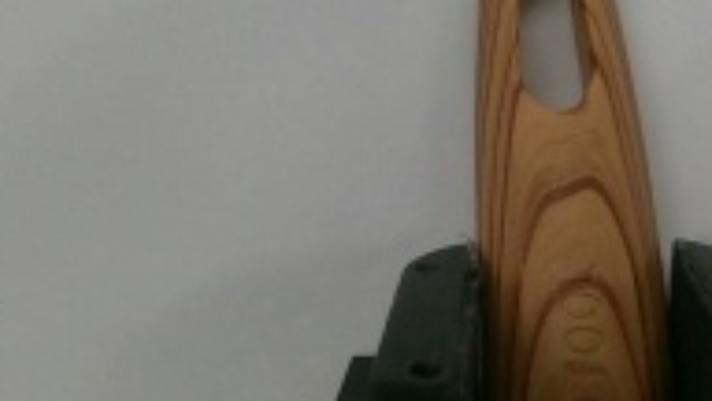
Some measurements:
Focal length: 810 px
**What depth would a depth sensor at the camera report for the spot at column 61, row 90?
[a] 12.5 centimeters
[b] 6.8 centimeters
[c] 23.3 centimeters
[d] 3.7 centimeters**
a

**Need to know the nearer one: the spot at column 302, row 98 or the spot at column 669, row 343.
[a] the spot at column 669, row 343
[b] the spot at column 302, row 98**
a

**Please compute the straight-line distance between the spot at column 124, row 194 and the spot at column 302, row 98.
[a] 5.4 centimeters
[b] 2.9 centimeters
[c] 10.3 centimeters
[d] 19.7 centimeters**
b

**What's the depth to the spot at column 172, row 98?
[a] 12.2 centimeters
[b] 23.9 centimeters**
a

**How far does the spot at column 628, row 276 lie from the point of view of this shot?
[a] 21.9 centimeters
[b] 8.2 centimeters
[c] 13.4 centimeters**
b

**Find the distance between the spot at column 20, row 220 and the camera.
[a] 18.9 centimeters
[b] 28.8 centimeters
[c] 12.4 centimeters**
c

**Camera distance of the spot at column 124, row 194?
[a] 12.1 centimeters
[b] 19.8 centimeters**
a

